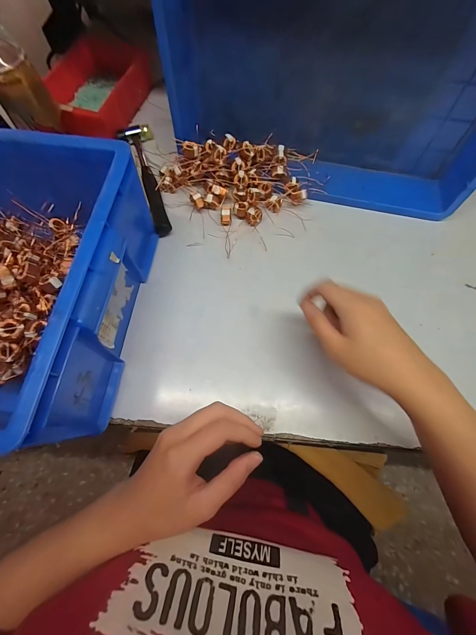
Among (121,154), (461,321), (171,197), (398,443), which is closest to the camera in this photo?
(121,154)

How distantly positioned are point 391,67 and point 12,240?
1.729 feet

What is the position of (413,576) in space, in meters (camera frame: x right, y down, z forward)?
(0.549, 0.811, 0.847)

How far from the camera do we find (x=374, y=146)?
41.6 centimetres

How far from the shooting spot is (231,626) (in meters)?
0.179

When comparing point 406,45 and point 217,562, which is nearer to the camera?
point 217,562

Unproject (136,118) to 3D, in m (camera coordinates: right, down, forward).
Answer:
(-0.193, -0.378, 0.513)

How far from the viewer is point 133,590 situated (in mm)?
184

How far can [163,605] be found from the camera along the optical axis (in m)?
0.179

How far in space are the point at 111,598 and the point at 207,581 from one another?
0.065 meters

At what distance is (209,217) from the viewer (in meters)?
0.422

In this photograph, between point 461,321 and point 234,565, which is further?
point 461,321

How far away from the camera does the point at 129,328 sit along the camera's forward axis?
1.204 feet

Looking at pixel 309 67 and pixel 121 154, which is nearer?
pixel 121 154

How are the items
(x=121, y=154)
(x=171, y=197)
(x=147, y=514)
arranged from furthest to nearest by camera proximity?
(x=171, y=197) > (x=121, y=154) > (x=147, y=514)

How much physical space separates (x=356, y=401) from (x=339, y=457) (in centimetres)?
8.1

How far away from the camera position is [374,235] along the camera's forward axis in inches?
16.91

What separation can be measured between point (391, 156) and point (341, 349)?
1.176 feet

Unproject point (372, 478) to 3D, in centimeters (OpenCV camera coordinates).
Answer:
(18.7, 22.4, 37.4)

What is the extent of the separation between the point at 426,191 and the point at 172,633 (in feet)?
1.930

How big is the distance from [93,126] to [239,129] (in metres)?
0.247

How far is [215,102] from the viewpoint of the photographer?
410 millimetres

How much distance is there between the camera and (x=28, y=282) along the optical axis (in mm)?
312
